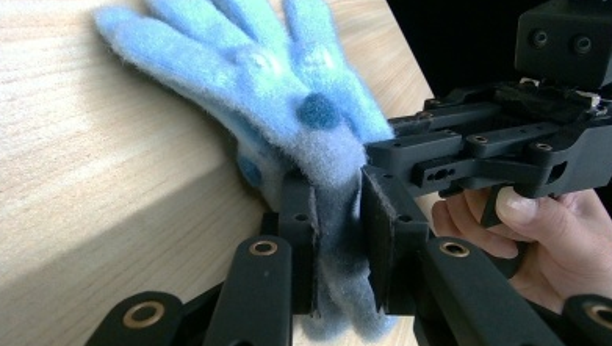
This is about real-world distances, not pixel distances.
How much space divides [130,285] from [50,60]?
0.059 meters

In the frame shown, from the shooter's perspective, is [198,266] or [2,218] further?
[198,266]

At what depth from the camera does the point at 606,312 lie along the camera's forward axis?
0.053 meters

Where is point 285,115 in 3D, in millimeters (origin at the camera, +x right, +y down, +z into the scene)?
(-5, -15, 90)

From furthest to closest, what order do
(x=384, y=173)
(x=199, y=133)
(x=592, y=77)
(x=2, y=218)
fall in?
(x=592, y=77), (x=199, y=133), (x=384, y=173), (x=2, y=218)

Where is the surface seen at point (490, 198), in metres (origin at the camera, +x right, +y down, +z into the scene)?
(0.080, 0.011, 0.145)

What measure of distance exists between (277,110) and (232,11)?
0.038 meters

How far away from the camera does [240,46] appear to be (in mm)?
91

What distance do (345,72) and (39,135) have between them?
3.26 inches

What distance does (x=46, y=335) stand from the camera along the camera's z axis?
0.214ft

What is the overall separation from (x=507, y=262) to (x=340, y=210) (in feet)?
0.430

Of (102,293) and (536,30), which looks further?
(536,30)

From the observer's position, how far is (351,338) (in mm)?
133

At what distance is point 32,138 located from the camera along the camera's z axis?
0.074 m

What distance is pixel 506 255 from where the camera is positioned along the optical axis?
0.562ft

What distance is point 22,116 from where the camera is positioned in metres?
0.074

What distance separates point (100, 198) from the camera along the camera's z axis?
3.19 inches

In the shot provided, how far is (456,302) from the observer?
0.174ft

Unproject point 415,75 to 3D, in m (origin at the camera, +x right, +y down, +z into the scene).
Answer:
(0.116, -0.103, 0.357)

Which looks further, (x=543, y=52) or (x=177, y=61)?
(x=543, y=52)

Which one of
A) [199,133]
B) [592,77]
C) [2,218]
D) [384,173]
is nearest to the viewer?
[2,218]

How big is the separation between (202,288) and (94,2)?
0.086 metres

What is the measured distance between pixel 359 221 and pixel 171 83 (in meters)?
0.063
